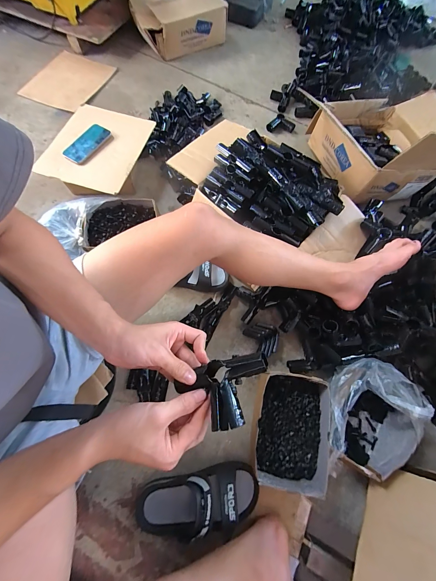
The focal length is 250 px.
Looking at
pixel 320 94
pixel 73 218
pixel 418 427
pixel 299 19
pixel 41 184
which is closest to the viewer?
pixel 418 427

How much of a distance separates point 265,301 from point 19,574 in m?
0.589

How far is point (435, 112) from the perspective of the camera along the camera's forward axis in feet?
2.508

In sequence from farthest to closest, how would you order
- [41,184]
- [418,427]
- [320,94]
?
[320,94] → [41,184] → [418,427]

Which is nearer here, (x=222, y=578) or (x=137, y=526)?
(x=222, y=578)

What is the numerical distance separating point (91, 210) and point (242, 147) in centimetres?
44.5

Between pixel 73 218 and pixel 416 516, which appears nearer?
pixel 416 516

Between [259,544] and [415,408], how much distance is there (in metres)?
0.407

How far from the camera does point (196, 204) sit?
47.5 cm

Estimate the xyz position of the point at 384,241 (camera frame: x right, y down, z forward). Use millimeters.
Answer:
(436, -137, 624)

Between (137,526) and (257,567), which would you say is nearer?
(257,567)

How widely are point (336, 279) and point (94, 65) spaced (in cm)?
130.8

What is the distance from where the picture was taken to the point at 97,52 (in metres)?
1.021

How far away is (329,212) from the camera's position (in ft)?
2.069

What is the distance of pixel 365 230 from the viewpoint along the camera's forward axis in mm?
666

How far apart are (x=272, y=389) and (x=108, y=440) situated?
39.6cm

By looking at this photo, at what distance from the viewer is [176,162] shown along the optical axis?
27.04 inches

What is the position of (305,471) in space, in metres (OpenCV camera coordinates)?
(0.191, 0.379, 0.578)

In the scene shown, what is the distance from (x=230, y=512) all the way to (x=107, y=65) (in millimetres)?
1561

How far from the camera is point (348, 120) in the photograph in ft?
2.766

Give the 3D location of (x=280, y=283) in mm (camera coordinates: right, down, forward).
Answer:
(149, -25, 578)

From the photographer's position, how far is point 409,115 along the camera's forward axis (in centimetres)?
79.4

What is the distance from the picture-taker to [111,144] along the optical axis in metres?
0.730
